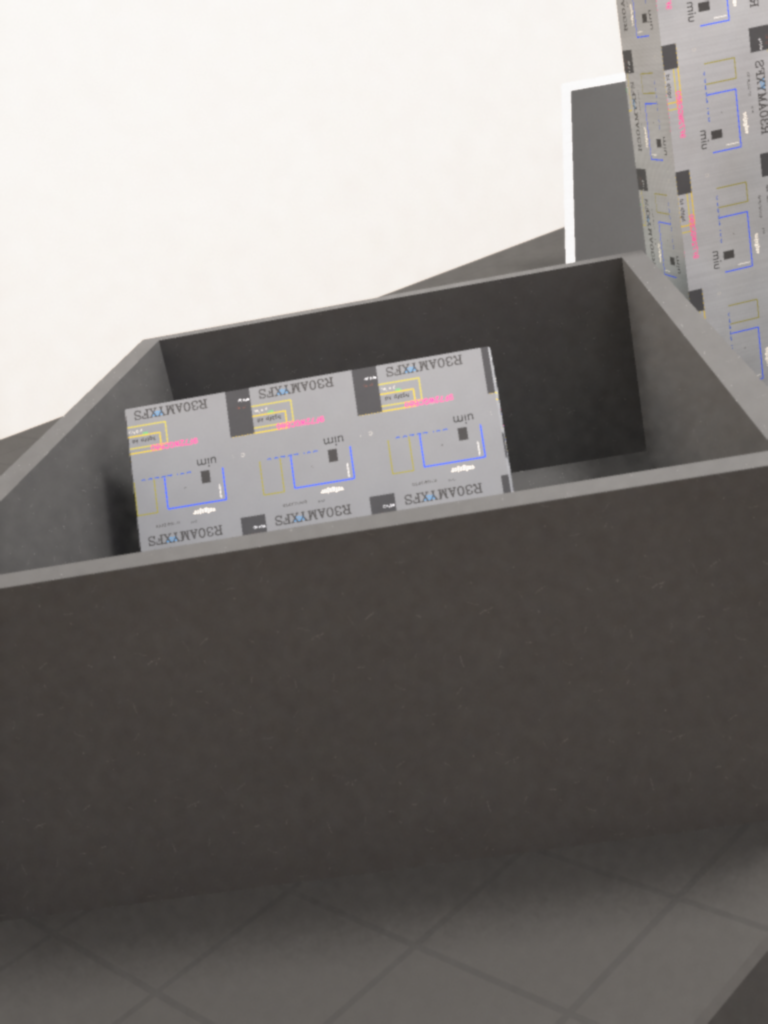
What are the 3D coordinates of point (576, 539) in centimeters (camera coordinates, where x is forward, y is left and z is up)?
(39.1, -5.8, -0.8)

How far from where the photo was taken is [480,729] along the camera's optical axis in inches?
16.31

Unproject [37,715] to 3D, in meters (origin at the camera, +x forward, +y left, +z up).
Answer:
(0.420, 0.112, -0.066)

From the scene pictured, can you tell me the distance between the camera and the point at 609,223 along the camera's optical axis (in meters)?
1.28

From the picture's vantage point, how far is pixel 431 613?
402 millimetres

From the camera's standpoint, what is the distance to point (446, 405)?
1.970ft

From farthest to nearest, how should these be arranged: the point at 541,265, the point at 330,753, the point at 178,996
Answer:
the point at 541,265 → the point at 330,753 → the point at 178,996

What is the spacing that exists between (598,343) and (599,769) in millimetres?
393

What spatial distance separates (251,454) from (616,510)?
0.26 meters

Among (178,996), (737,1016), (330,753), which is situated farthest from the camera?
(330,753)

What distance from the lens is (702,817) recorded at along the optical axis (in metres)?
0.42

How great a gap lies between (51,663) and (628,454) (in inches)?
17.86

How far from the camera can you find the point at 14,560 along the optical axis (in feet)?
1.66

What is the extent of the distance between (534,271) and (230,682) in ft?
1.36

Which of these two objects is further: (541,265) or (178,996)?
(541,265)

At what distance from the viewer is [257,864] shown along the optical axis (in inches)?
17.15

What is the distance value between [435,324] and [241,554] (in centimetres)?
39.1

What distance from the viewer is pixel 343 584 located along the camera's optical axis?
0.40 metres

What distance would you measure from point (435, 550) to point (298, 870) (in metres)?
0.12

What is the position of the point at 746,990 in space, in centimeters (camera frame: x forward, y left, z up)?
(36.0, -10.0, -13.2)

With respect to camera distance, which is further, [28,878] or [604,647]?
[28,878]

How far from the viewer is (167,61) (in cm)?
314.9
